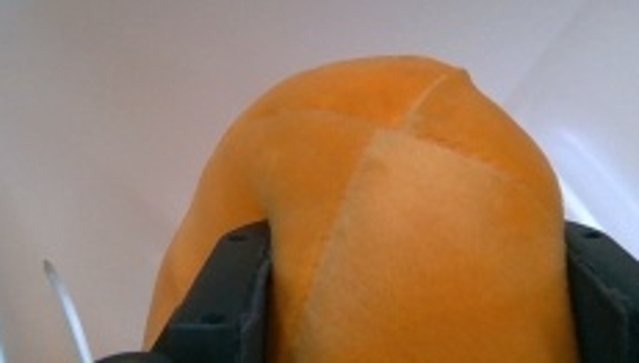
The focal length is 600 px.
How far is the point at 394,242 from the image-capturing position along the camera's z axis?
8.0 cm

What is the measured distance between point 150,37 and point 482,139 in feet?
0.386

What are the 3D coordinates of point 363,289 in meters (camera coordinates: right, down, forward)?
(0.006, 0.014, 0.078)

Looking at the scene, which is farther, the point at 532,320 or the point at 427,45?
the point at 427,45

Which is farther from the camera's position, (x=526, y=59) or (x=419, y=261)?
(x=526, y=59)

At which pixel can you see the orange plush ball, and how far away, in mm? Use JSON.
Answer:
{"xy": [402, 292], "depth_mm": 77}

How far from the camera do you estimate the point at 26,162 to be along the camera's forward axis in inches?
6.31

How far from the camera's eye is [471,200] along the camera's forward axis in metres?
0.082

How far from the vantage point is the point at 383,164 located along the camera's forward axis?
8.4cm

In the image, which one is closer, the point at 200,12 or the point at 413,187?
the point at 413,187

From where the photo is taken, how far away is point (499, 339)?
7.6 centimetres

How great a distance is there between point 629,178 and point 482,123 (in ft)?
0.707

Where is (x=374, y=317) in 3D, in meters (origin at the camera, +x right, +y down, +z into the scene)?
(0.007, 0.018, 0.077)

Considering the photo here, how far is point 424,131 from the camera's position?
0.087m

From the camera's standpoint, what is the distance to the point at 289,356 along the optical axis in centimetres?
7.9

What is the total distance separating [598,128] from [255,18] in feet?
0.572

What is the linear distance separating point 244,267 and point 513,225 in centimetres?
3.8

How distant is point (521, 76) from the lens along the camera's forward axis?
0.273 metres
